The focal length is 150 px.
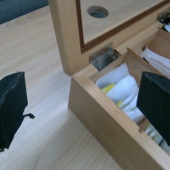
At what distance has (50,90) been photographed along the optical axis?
227 mm

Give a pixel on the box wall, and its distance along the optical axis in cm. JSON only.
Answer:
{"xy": [106, 120], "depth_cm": 15.1}

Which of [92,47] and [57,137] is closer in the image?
[92,47]

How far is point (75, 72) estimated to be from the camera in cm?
16.0

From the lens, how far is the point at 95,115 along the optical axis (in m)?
0.162

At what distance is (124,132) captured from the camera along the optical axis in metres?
0.137

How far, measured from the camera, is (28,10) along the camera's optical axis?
4.563 ft

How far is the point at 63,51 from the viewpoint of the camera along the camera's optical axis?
5.56 inches

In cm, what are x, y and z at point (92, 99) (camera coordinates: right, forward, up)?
(0.7, 15.0, -1.4)

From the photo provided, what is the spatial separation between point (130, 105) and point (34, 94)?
13.1 cm

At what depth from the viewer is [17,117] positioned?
0.285 ft

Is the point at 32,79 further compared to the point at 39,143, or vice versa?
the point at 32,79

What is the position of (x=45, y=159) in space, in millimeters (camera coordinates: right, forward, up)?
(-46, 177, -87)

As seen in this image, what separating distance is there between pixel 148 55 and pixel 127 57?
52mm

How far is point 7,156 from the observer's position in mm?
171

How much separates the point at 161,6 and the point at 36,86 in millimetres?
213

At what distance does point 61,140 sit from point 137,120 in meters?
0.095

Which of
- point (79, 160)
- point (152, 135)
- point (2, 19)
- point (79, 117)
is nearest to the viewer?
point (152, 135)
